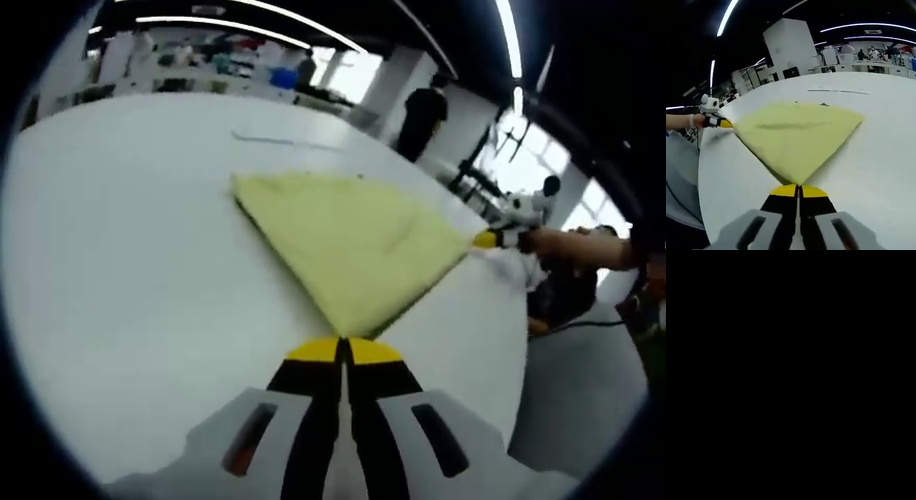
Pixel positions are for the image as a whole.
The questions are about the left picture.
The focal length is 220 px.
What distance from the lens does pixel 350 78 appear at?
13.976 ft

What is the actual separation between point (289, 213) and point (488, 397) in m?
0.27

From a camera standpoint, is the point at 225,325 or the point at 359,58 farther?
the point at 359,58

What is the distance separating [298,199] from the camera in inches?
9.31

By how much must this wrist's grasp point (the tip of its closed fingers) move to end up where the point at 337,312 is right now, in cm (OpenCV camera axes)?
(0.0, -0.4, 2.1)

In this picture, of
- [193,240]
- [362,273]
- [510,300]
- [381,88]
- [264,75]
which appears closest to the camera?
[193,240]

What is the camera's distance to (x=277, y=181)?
257 millimetres

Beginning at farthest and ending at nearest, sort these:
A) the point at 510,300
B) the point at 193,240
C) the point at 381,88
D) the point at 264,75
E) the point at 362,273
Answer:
the point at 381,88 → the point at 264,75 → the point at 510,300 → the point at 362,273 → the point at 193,240

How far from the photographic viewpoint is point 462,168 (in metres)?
0.90

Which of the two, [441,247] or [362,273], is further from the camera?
[441,247]

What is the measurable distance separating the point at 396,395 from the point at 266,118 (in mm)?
650

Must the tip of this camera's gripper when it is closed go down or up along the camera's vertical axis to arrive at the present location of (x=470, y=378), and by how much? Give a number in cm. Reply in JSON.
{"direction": "down", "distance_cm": 7.1}

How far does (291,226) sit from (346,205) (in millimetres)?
97

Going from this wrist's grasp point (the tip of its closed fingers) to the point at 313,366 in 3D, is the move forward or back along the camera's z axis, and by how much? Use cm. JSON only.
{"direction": "back", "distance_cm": 4.3}

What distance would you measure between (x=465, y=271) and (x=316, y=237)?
241mm

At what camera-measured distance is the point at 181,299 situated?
0.11 meters

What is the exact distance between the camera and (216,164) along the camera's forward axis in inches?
9.52

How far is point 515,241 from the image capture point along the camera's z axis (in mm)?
336

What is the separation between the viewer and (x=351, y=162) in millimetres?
467

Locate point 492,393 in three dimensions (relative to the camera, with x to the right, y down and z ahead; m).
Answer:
(0.146, 0.144, 0.140)

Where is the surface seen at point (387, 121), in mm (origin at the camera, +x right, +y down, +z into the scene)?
(859, -2359, 3716)

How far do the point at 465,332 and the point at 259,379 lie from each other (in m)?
0.20

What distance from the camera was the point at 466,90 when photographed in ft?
10.93

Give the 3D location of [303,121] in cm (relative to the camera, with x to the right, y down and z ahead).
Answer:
(-12.9, -41.2, 65.2)

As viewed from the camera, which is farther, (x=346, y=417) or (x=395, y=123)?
(x=395, y=123)

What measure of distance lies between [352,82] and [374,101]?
1.12 metres

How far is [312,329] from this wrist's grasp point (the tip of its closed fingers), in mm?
22
